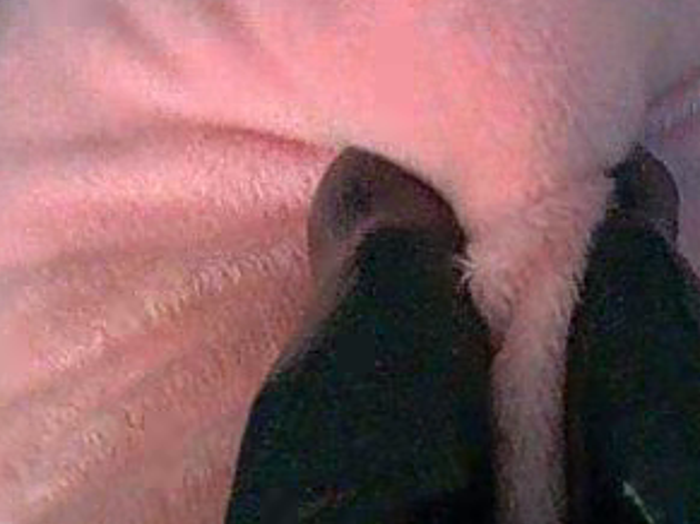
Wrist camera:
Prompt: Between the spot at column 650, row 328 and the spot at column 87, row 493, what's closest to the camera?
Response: spot at column 650, row 328

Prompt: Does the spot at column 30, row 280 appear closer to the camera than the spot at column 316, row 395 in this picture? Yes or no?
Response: No

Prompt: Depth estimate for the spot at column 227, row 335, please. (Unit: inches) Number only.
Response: 4

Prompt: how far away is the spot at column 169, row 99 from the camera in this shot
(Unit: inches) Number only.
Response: 5

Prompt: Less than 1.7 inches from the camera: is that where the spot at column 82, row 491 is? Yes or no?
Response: No

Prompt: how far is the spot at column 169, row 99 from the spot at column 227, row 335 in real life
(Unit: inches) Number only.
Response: 1

